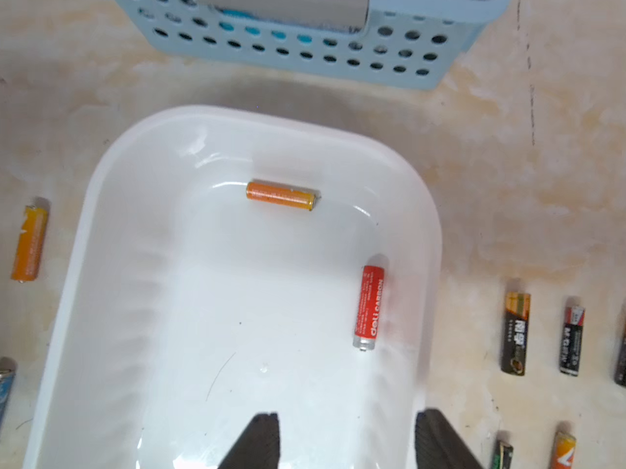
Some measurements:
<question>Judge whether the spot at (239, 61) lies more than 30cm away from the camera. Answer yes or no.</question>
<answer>No.</answer>
